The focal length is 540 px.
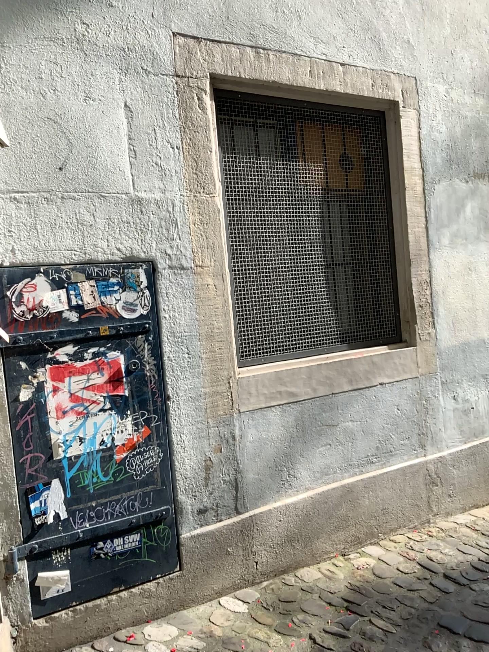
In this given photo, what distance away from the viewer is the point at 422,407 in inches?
116

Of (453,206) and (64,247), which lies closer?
(64,247)

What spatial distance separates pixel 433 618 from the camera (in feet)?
6.83

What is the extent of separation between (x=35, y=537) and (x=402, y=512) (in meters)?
1.82

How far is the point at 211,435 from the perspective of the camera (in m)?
2.30

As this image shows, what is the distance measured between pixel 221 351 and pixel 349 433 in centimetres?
82

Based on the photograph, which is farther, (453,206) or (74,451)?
(453,206)

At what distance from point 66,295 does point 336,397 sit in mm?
1360

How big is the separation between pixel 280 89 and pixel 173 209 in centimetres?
81

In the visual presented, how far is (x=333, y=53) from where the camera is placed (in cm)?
266

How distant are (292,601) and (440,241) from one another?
6.62ft

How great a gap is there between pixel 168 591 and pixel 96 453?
650mm

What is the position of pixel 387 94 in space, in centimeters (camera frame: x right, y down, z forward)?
(73, -119, 282)

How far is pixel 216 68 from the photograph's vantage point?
7.64 ft

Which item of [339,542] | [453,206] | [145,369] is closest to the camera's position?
[145,369]

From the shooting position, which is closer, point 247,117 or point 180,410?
point 180,410

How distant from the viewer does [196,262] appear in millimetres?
2268

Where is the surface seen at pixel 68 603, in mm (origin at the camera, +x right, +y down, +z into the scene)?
(-650, 1028, 2000)

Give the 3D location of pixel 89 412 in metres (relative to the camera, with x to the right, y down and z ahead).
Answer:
(-0.59, 0.33, 2.05)

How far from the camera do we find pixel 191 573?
2242 millimetres

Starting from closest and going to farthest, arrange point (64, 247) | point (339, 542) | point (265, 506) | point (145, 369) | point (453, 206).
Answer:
point (64, 247), point (145, 369), point (265, 506), point (339, 542), point (453, 206)

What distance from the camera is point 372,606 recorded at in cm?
217

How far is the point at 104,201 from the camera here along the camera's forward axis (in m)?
2.09
